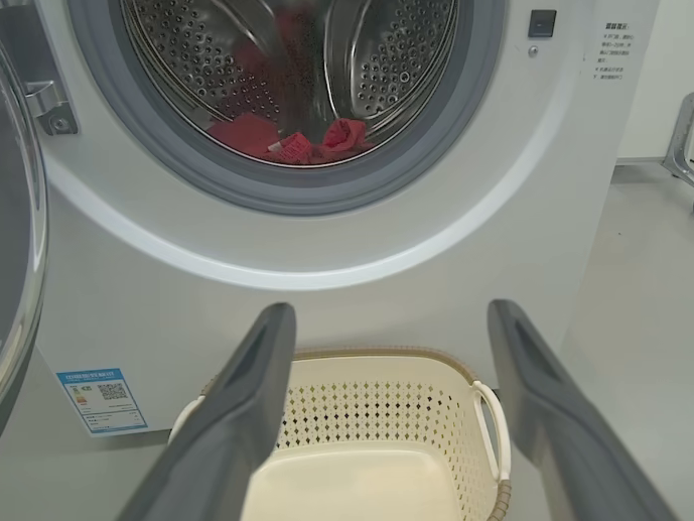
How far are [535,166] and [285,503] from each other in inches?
15.89

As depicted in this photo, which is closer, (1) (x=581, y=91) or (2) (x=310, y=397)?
(1) (x=581, y=91)

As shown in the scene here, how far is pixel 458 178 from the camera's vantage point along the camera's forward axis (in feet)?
1.406

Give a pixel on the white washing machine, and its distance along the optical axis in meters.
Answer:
[384,279], 0.470 meters

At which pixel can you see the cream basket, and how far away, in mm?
[368, 480], 522 mm

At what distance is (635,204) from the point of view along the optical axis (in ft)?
3.564

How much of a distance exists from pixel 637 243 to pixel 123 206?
950 mm

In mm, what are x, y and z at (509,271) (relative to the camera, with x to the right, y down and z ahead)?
(162, 11, 478)

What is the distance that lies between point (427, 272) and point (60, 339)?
0.356m

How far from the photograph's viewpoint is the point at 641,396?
658mm

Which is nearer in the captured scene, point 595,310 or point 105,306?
point 105,306

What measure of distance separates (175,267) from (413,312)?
230 millimetres

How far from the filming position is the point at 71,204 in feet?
1.333

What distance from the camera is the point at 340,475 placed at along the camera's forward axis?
1.725 ft

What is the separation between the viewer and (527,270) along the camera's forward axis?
480mm

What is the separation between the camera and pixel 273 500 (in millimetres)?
501

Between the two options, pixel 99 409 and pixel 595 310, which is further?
pixel 595 310

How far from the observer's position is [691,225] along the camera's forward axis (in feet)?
3.399

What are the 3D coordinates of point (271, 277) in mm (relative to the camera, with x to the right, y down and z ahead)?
(-68, 16, 463)
